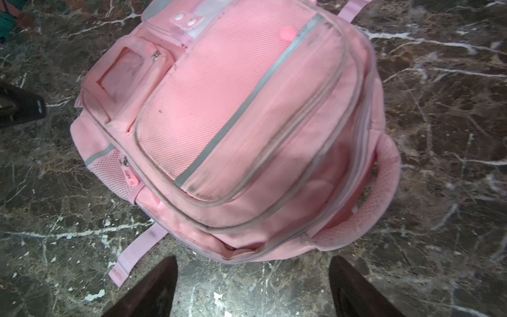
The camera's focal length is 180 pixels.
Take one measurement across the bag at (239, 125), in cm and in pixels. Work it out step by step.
Real size ≈ 40.9 cm
Opposite edges: (79, 152), (383, 102)
Size in pixels = √((383 − 79)² + (152 − 102)²) = 308 px
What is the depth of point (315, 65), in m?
0.165
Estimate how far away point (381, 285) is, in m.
0.200
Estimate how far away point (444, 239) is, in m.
0.201
